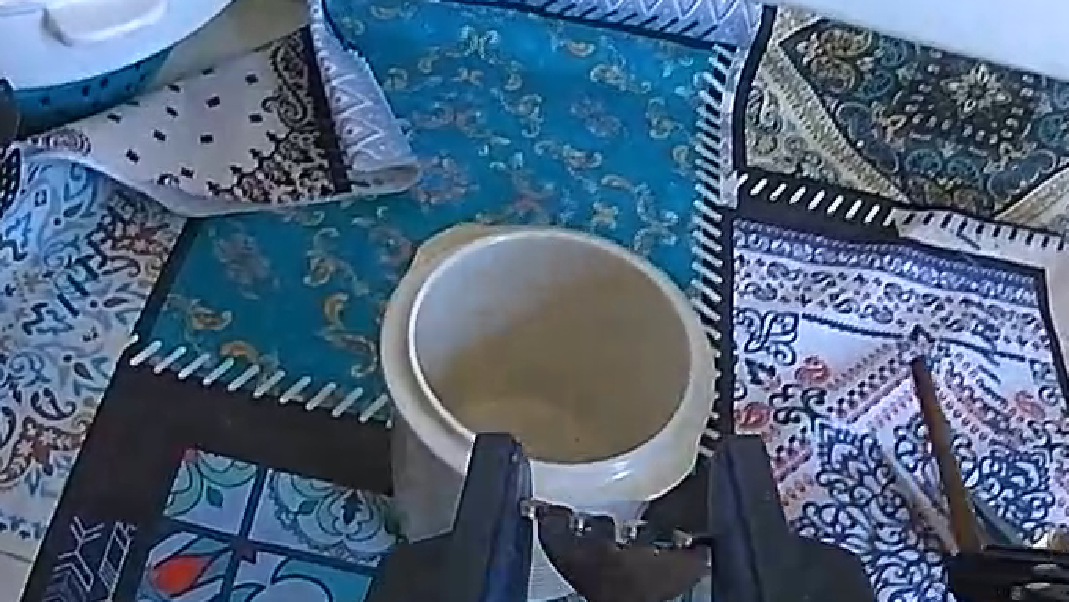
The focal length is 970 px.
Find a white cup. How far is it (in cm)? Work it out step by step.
Location: (546, 357)
Edges: (386, 383), (712, 361)
Apparent size = √((712 − 386)² + (383 − 361)²) = 327 px
Actual size ≈ 9.0 cm
Depth = focal length × actual size ÷ apparent size = 970 × 9.0 ÷ 327 = 26.7 cm
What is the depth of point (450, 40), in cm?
49.2
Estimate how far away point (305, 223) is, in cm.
39.1
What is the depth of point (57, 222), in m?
0.358
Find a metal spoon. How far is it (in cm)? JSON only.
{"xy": [613, 596], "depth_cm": 12.7}
